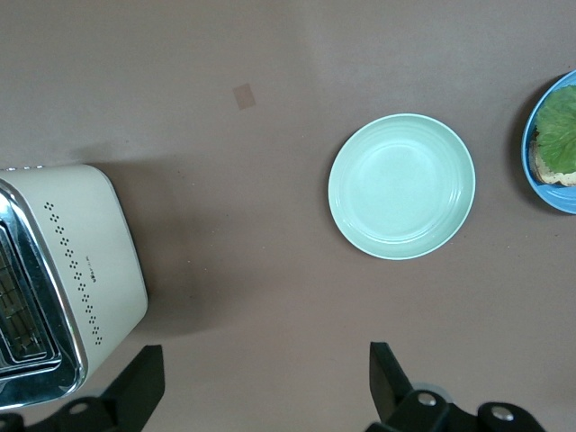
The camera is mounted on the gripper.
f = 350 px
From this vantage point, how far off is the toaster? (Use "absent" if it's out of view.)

14.0 in

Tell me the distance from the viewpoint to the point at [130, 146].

19.2 in

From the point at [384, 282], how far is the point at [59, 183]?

17.6 in

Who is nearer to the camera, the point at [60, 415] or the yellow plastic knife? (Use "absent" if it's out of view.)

absent

